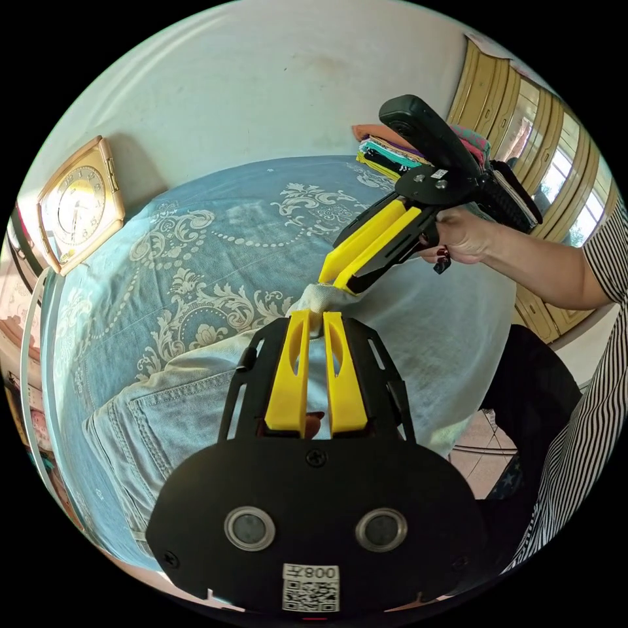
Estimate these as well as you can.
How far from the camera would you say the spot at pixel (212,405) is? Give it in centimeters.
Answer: 20.0
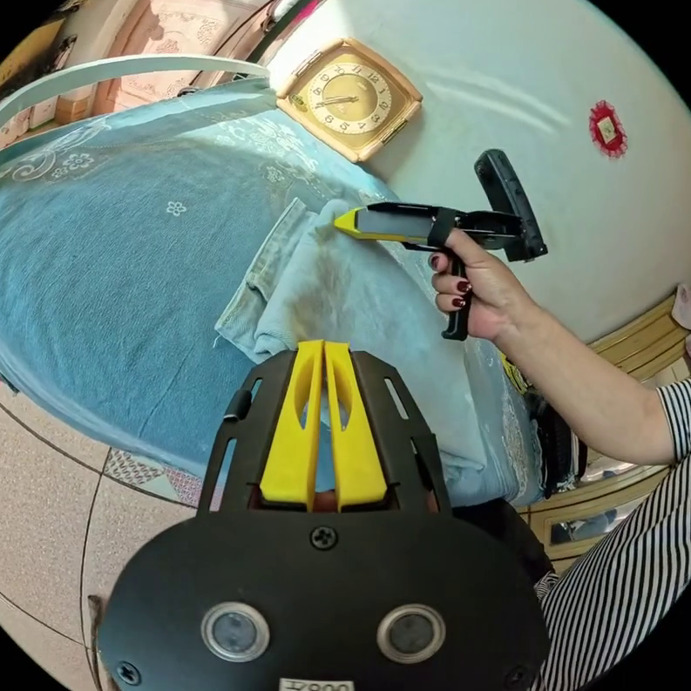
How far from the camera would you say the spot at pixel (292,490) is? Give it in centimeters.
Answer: 6.0
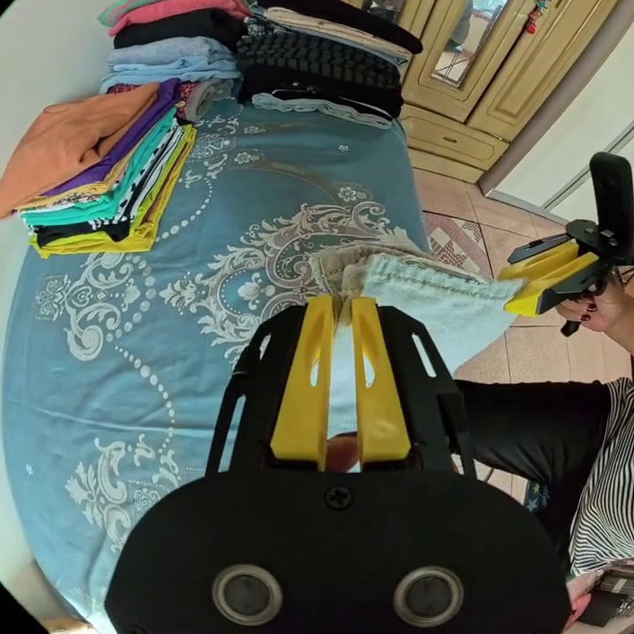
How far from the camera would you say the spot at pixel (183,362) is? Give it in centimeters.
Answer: 41.9
